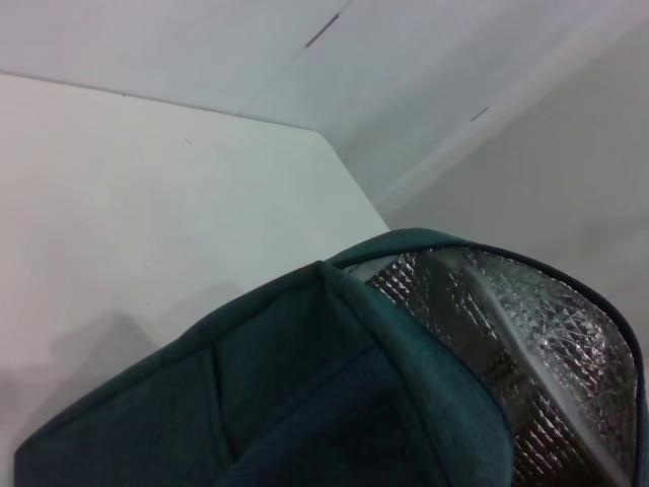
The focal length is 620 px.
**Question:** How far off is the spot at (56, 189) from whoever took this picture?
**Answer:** Roughly 36.8 centimetres.

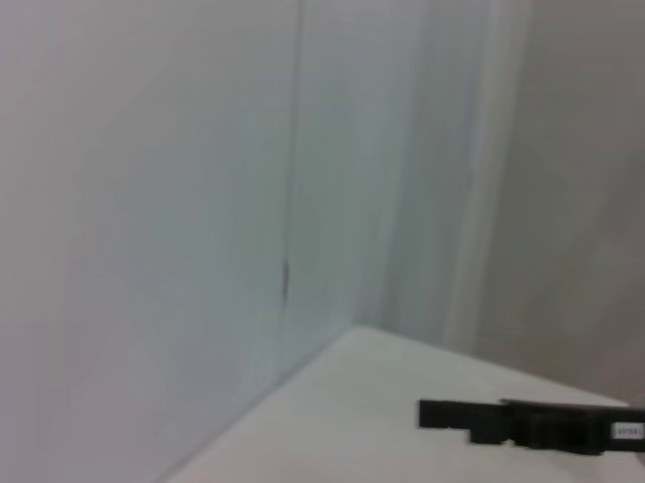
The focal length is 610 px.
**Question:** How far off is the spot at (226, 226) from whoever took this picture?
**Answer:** Roughly 51.3 centimetres.

